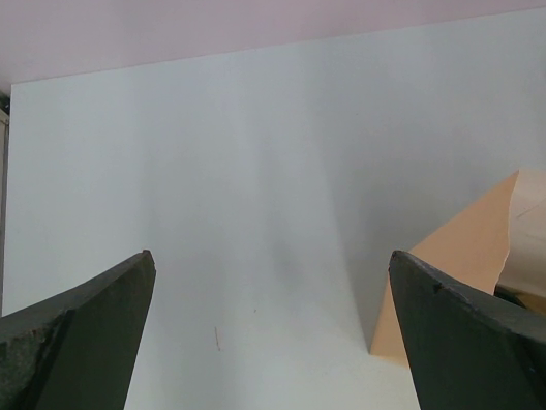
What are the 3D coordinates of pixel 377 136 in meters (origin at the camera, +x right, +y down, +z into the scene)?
(0.139, -0.092, 0.533)

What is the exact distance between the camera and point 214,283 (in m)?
0.471

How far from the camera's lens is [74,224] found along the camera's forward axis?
1.625 feet

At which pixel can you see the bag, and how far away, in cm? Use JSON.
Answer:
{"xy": [520, 241], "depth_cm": 30.5}

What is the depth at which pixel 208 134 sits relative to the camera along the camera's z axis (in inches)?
21.07

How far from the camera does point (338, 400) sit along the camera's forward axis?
42.9 centimetres

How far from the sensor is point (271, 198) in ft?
1.657

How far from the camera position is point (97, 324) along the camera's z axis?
101mm

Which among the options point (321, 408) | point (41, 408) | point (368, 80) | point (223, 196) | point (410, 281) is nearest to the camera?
point (41, 408)

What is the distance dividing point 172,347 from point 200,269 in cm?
9.2

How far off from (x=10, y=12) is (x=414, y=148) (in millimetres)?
512

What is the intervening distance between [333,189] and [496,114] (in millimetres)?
253

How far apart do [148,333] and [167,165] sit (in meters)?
0.209

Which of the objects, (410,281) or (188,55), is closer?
(410,281)

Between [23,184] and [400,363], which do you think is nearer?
[400,363]

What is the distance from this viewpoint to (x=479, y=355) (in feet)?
0.275

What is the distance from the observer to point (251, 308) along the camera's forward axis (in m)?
0.461

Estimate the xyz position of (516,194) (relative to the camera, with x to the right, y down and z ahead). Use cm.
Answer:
(14.8, -0.7, 24.2)
